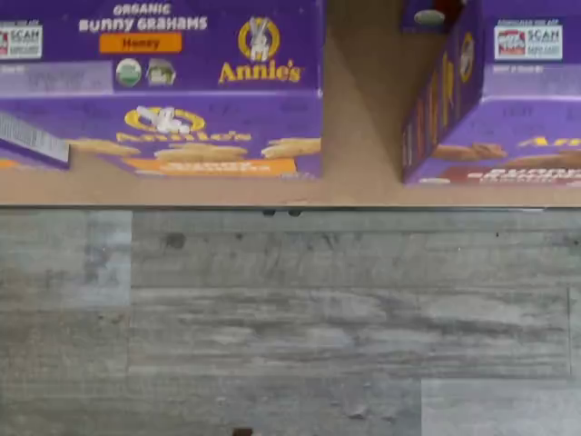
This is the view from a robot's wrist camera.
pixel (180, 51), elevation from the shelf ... 0.20 metres
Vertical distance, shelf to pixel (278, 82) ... 0.20 metres
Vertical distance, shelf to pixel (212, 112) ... 0.18 metres
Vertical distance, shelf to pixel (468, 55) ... 0.18 metres
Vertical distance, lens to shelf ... 0.41 metres
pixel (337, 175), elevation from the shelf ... 0.00 metres
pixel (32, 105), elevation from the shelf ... 0.19 metres
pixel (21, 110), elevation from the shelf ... 0.18 metres
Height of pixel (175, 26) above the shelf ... 0.20 metres
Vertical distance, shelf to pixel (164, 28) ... 0.20 metres
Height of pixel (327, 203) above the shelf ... 0.00 metres
